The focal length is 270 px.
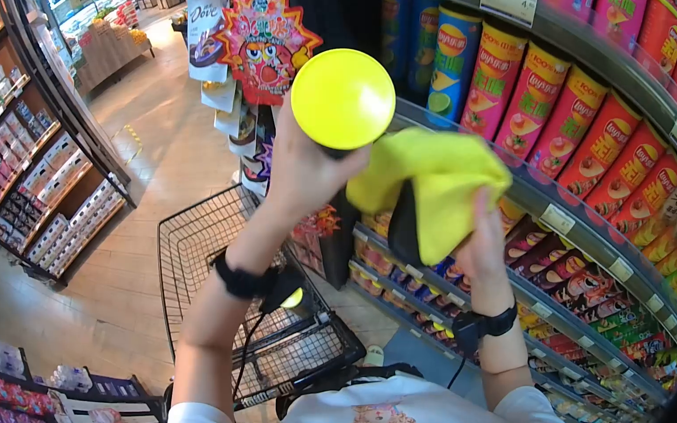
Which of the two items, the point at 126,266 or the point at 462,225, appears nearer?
the point at 462,225

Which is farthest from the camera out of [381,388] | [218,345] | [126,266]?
[126,266]

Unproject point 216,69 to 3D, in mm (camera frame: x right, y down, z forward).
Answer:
(-217, -253, 403)

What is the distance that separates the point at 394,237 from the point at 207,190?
1854 mm

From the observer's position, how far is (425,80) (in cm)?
46.3

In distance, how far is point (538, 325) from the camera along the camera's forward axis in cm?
63.0

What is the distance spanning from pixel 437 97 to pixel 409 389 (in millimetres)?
478

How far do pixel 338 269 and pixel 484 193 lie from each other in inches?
38.51

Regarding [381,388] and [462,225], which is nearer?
[462,225]

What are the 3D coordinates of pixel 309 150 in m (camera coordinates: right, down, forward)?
(-0.026, -0.057, 0.248)

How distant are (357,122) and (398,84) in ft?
1.36

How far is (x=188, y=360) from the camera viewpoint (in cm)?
24.4

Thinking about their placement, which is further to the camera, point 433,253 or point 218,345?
point 433,253

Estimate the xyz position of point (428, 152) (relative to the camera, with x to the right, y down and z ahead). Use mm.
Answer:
(95, -60, 270)

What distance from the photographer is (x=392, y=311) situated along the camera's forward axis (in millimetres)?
1330

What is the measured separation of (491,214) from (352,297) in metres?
1.32

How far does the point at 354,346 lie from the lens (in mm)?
479

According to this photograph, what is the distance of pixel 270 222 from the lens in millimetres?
261

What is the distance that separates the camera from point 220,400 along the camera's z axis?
22.5 cm

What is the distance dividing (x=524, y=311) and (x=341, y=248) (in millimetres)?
712

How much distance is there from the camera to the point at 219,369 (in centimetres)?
25.4

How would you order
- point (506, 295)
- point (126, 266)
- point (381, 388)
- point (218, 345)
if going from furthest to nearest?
point (126, 266) > point (381, 388) > point (506, 295) > point (218, 345)

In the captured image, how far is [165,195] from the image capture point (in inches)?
69.89
